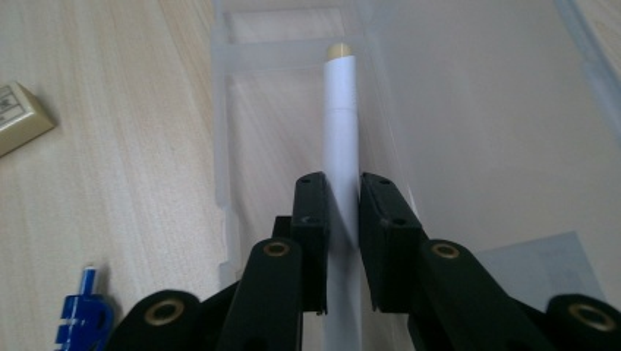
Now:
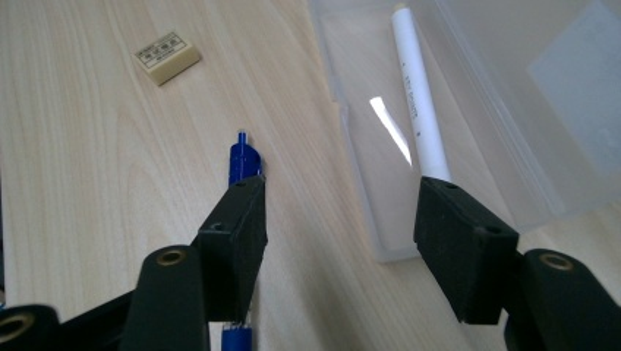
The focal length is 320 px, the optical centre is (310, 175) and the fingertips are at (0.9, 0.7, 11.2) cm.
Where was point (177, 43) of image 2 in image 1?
[12, 106]
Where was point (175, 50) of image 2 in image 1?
[6, 119]
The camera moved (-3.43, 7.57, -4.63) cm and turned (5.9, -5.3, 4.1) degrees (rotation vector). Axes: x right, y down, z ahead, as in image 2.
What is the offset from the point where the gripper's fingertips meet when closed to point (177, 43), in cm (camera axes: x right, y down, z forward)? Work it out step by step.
Match in image 1: (12, 106)
Lens distortion: small
Corrected for the turn = (12, 106) rotated by (-5.9, 5.3, -4.1) degrees = (64, 162)
Parallax in y = 162 - 43 = 119 px
Pixels from centre = 162 - 175 = -13 px
Depth = (focal length * move down - pixels from centre * move ahead) / parallax = (320 * 7.57 - (-13) * (-4.63)) / 119 = (2422.4 - 60.19) / 119 = 2362.21 / 119 = 19.9 cm
Right of the camera ~ -8.3 cm
Down from the camera ~ -8.3 cm
Offset = (right, down, depth) - fingertips = (-8.3, -8.3, 19.9) - (0.9, 0.7, 11.2) = (-9.2, -9.0, 8.7) cm
Is that point where the fingertips would close? no
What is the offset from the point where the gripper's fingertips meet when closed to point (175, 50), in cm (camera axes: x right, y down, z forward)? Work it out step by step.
Match in image 1: (6, 119)
Lens distortion: small
Corrected for the turn = (6, 119) rotated by (-5.9, 5.3, -4.1) degrees = (58, 174)
Parallax in y = 174 - 50 = 124 px
Pixels from centre = 174 - 175 = -1 px
Depth = (focal length * move down - pixels from centre * move ahead) / parallax = (320 * 7.57 - (-1) * (-4.63)) / 124 = (2422.4 - 4.63) / 124 = 2417.77 / 124 = 19.5 cm
Right of the camera = (x - centre x) * depth / focal length = (175 - 310) * 19.5 / 320 = -8.2 cm
Down from the camera = (y - centre y) * depth / focal length = (50 - 175) * 19.5 / 320 = -7.6 cm
Offset = (right, down, depth) - fingertips = (-8.2, -7.6, 19.5) - (0.9, 0.7, 11.2) = (-9.1, -8.3, 8.3) cm
Is that point where the fingertips would close? no
